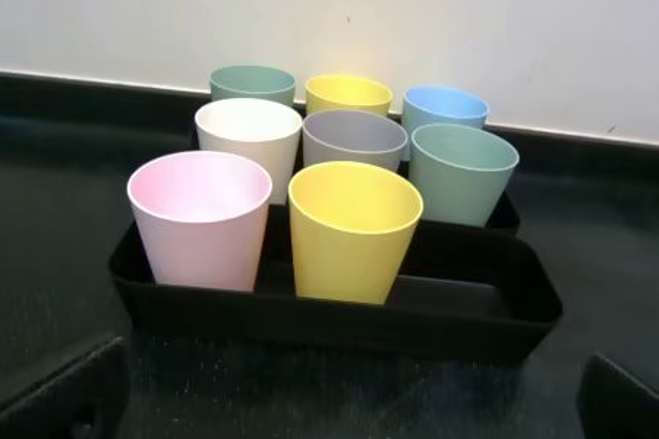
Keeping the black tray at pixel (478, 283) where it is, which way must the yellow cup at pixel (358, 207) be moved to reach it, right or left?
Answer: right
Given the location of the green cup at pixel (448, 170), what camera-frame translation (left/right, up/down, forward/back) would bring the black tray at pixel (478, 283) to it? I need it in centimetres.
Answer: left: 2.7 cm; up: 8.1 cm; back: 2.1 cm
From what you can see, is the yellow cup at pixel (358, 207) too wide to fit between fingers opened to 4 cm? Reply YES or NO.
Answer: YES
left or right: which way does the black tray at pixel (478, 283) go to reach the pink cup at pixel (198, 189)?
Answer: left
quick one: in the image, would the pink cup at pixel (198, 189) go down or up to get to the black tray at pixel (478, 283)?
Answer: down
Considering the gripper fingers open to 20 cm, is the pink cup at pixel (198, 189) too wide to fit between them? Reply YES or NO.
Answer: NO
